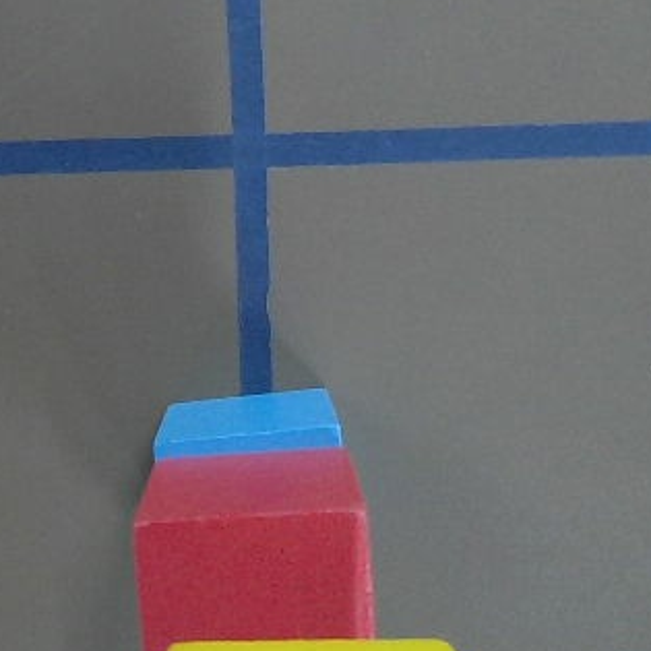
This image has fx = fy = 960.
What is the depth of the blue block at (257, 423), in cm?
25.6
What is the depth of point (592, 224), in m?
0.28
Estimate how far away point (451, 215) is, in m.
0.28
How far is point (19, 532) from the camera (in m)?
0.30
